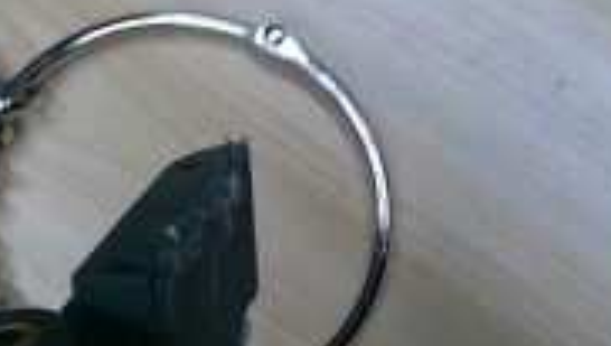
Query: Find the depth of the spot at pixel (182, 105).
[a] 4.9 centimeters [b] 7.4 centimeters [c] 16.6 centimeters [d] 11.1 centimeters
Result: c
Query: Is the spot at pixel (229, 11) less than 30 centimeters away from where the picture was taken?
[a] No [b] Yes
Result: b
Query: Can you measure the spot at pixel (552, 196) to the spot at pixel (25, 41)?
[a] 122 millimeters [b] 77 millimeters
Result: a
